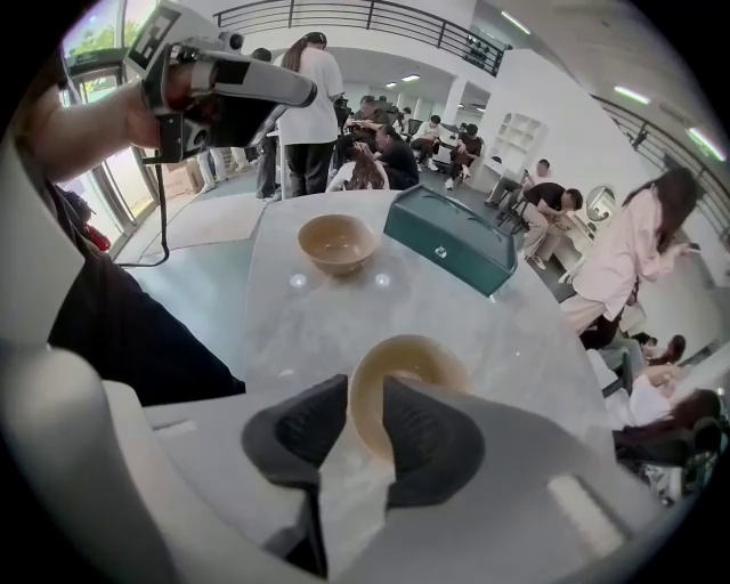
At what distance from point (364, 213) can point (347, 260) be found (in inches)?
6.74

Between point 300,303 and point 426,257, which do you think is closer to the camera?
point 300,303

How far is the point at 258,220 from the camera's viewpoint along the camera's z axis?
1490 mm

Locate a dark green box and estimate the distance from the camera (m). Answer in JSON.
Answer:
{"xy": [451, 241], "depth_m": 0.276}

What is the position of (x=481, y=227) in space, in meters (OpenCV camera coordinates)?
(0.245, -0.132, 0.307)

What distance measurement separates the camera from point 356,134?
1.766 meters

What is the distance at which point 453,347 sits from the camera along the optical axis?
0.744 ft

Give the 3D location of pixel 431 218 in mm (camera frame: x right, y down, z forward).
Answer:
(123, -133, 291)

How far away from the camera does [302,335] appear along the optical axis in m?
0.209

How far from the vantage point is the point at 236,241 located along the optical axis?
4.259 ft

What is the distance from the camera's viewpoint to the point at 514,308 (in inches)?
11.35

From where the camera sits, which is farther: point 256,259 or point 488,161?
point 488,161

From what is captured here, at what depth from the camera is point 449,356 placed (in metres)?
0.167

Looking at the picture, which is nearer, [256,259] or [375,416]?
[375,416]

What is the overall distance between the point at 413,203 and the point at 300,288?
0.871ft

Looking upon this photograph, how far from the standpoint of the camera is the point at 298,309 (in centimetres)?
22.8

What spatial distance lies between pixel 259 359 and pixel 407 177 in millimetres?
2126

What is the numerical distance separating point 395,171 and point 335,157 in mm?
891
